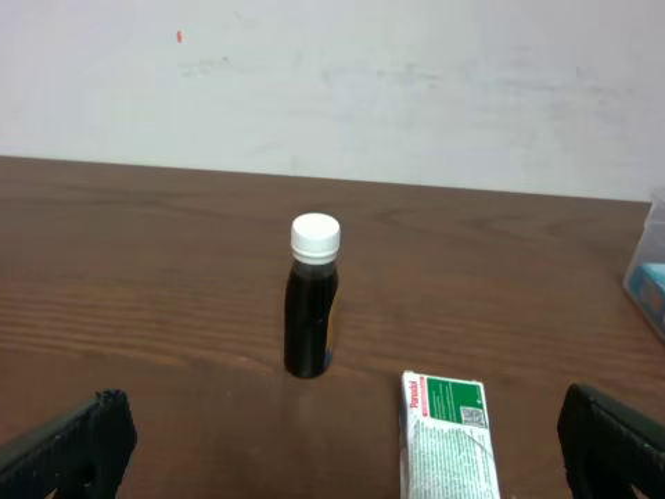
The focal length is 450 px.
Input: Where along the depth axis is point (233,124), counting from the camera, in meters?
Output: Approx. 0.591 meters
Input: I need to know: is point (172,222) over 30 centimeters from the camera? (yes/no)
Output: Yes
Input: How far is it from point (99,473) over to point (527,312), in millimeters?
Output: Approx. 380 millimeters
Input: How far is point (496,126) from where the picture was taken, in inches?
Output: Approx. 22.6 inches
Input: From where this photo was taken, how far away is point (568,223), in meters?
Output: Approx. 0.547 meters
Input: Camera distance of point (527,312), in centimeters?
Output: Approx. 39.6 centimeters
